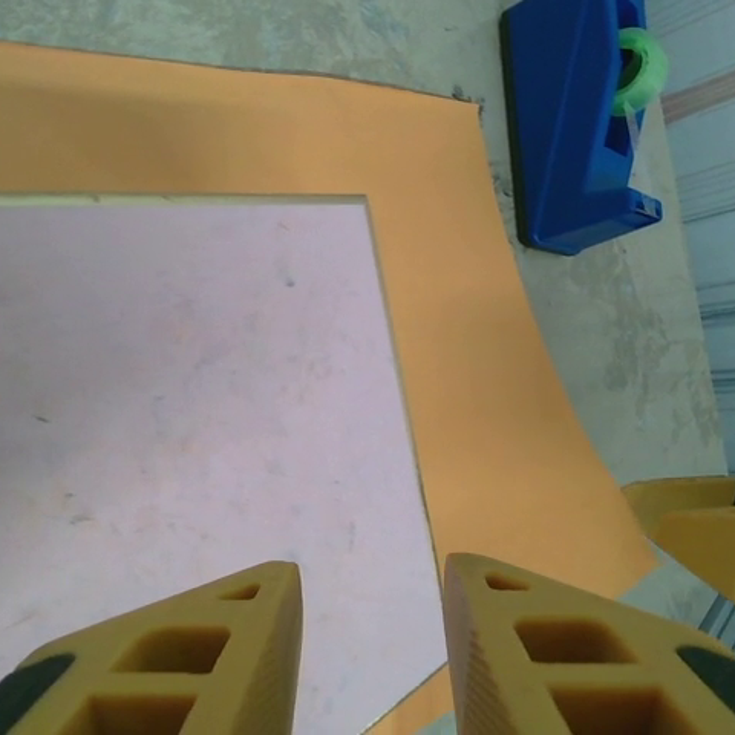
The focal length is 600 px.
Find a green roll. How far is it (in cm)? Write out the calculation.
Position in the image: (646, 62)
Edges: (622, 71), (666, 75)
Apparent span = √((666 - 622)² + (75 - 71)²) = 44 px
Real span ≈ 2.5 cm
Distance = focal length · real span / apparent span = 600 · 2.5 / 44 = 34.1 cm
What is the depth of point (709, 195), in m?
0.61
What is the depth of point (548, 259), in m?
0.39
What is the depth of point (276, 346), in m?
0.15
